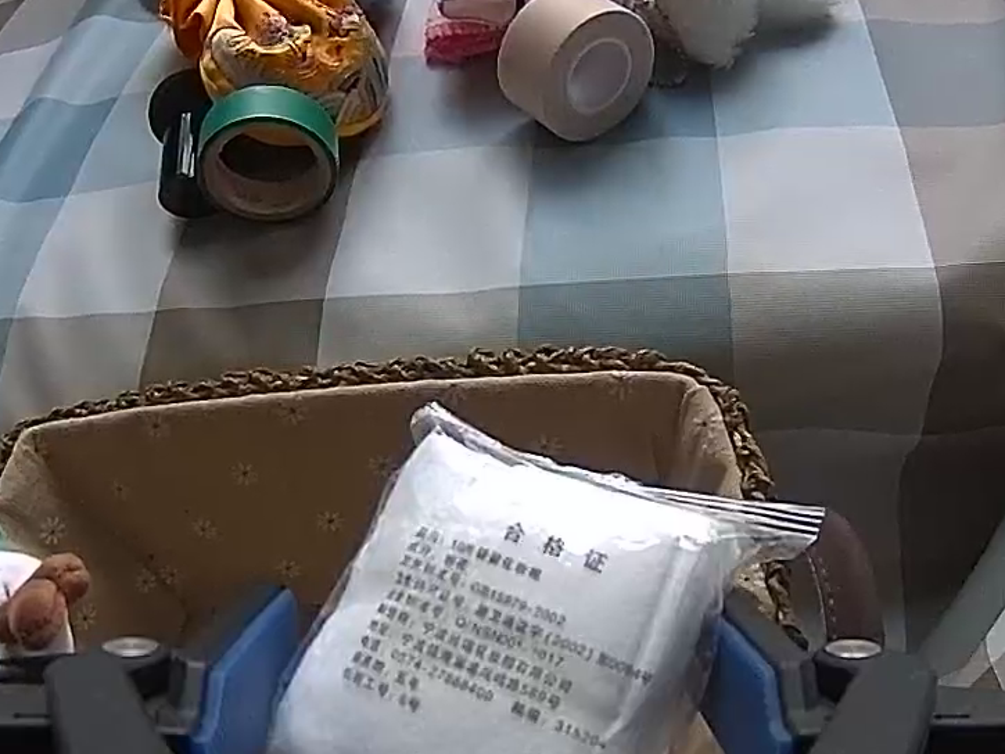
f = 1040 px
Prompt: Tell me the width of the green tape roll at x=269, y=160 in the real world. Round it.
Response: approximately 0.05m

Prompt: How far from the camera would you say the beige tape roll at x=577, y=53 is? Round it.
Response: approximately 0.32m

